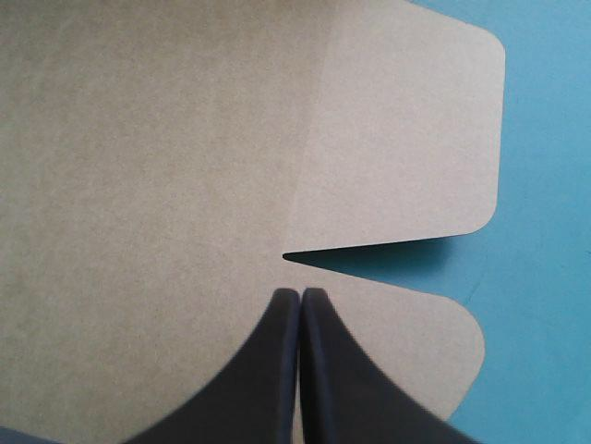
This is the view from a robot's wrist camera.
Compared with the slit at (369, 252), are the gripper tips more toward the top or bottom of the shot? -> bottom
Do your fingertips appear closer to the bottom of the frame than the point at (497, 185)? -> yes
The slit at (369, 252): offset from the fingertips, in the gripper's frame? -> right 38 mm, then down 38 mm, then forward 114 mm
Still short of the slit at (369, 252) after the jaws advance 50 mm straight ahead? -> yes
